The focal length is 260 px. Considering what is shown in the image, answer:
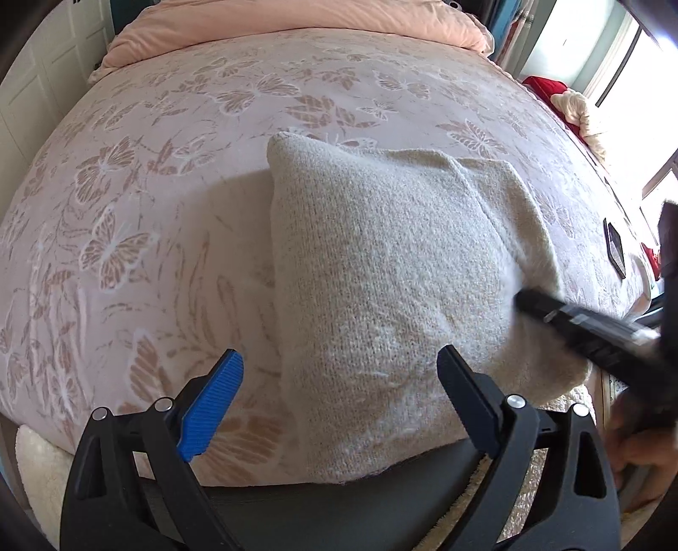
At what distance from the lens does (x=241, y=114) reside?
0.998ft

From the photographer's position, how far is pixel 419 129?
0.338m

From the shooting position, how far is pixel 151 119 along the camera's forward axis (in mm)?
293

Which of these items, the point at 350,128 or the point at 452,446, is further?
the point at 350,128

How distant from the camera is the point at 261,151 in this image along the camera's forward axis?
0.271 metres

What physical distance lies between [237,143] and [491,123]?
50.0cm

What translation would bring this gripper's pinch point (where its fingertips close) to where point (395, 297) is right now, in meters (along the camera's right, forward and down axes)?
(0.031, 0.008, -0.023)

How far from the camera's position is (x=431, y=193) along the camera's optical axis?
183 mm

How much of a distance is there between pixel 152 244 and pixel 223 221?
7.8cm

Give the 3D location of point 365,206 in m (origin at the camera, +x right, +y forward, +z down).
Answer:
(0.017, 0.162, -0.044)

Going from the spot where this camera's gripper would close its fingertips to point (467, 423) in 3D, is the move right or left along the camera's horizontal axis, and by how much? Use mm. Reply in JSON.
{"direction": "right", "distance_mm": 47}

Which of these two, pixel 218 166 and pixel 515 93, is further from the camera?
pixel 515 93

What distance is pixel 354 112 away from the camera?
333 millimetres

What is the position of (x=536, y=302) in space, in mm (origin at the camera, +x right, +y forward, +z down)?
(145, 151, 20)

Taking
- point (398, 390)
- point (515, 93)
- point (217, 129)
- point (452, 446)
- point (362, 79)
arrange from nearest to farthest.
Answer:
point (398, 390) < point (452, 446) < point (217, 129) < point (362, 79) < point (515, 93)

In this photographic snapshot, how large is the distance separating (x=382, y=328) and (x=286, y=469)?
13.8 centimetres

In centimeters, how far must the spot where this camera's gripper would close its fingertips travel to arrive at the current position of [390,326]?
2.9

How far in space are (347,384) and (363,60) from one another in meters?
0.662

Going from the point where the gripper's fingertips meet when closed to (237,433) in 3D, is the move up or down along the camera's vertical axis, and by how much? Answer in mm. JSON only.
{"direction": "down", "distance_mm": 80}

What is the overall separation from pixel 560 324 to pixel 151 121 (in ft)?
1.836

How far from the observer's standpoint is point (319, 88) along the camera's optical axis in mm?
359

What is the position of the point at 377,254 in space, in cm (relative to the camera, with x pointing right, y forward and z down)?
(2.3, 14.8, -1.3)

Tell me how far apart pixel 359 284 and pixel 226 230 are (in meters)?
0.146

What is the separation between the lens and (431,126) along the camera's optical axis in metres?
0.346

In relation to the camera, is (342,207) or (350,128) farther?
(350,128)

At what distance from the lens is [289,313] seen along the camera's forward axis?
0.483 ft

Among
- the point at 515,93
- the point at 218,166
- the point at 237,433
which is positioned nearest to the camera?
the point at 237,433
